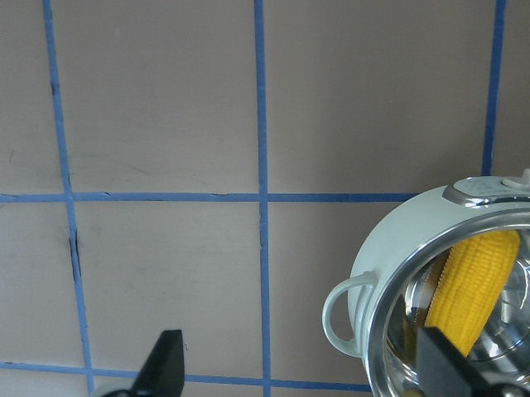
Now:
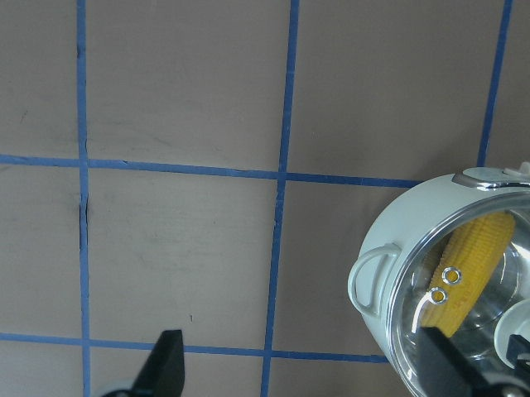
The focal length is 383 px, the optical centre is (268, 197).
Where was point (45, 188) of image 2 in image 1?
[37, 223]
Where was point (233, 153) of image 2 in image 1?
[211, 177]
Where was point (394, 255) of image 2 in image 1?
[371, 286]
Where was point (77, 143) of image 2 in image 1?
[61, 178]
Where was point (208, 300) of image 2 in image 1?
[200, 328]
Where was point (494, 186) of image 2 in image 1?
[486, 202]
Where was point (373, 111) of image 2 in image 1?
[355, 121]
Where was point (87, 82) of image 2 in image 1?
[64, 118]
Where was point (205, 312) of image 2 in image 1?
[199, 340]
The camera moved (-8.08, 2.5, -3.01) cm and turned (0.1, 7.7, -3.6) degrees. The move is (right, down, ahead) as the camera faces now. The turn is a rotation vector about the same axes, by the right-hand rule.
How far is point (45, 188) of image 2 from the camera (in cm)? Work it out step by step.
Same point in image 1: (37, 223)
Lens distortion: small
Without the rotation = (37, 223) rotated by (-0.1, -7.7, 3.6) degrees = (-41, 209)
Disparity in x = -41 − 45 = -86 px
Pixels from centre = -41 − 268 = -309 px
Depth = (focal length × move right − pixels from centre × move ahead) / disparity = (383 × (-8.08) − (-309) × (-3.01)) / (-86) = (-3094.64 − 930.09) / (-86) = -4024.73 / (-86) = 46.8 cm
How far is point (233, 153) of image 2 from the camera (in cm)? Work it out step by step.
Same point in image 1: (211, 177)
Lens distortion: small
Without the rotation = (211, 177) rotated by (-0.1, -7.7, 3.6) degrees = (158, 172)
Disparity in x = 158 − 233 = -75 px
Pixels from centre = 158 − 268 = -110 px
Depth = (focal length × move right − pixels from centre × move ahead) / disparity = (383 × (-8.08) − (-110) × (-3.01)) / (-75) = (-3094.64 − 331.1) / (-75) = -3425.74 / (-75) = 45.7 cm
